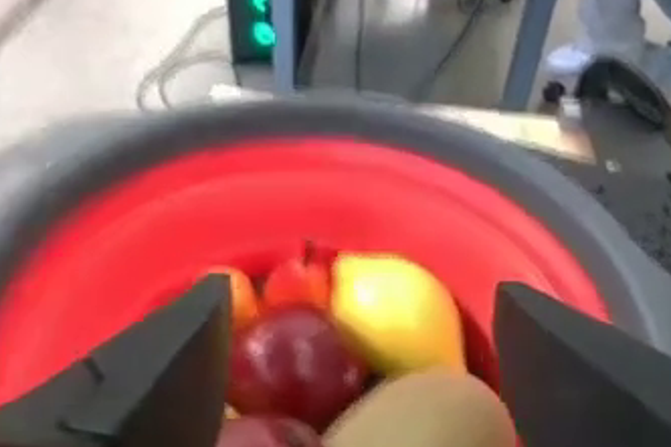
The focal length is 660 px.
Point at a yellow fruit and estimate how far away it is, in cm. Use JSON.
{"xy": [393, 302], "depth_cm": 21.7}
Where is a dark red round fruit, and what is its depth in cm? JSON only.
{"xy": [298, 375], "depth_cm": 19.7}
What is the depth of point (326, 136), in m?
0.237
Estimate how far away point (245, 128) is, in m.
0.233
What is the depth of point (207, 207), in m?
0.233
